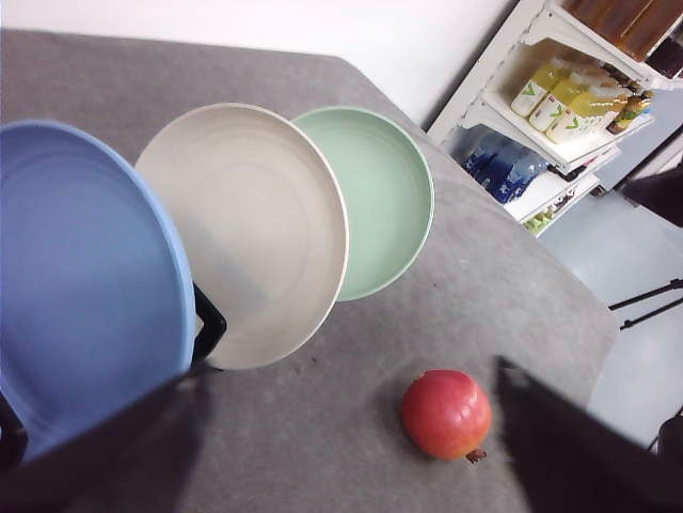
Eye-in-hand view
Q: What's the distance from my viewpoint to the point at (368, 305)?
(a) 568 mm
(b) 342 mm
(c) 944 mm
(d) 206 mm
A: a
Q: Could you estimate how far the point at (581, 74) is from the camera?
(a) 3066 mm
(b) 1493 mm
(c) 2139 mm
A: b
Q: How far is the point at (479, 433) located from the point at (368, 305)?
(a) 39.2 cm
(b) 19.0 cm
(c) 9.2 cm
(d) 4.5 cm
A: b
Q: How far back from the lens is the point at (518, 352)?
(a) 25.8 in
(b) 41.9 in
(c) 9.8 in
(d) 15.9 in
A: a
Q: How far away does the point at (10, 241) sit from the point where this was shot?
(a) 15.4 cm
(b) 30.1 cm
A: b
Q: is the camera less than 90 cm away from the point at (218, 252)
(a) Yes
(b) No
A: a
